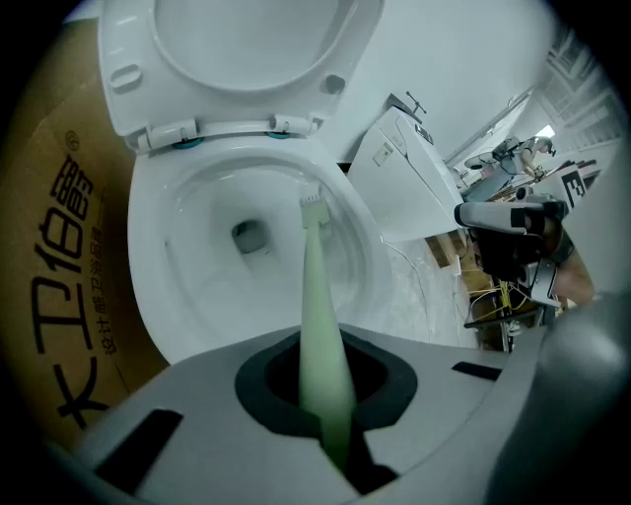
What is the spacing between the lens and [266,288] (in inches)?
11.67

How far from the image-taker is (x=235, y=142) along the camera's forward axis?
0.202 m

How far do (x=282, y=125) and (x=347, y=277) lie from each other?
29.9 centimetres

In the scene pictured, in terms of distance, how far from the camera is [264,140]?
0.750 feet

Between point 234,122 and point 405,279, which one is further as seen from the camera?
point 405,279

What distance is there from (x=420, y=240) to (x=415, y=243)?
9.8 centimetres

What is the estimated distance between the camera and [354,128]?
1.964ft

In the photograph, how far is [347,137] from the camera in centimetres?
64.3

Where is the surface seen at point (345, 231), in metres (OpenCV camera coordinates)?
(0.057, -0.038, 0.278)

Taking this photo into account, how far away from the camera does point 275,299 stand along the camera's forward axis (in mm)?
279

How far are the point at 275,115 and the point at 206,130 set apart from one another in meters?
0.117

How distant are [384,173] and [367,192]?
0.141 meters

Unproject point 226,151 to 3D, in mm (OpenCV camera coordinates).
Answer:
(-145, -163, 194)

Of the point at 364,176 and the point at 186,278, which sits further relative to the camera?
the point at 364,176

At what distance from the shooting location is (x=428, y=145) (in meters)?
0.488

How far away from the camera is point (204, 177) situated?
0.666 feet

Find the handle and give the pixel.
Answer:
[317,317]

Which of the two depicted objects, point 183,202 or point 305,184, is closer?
point 183,202
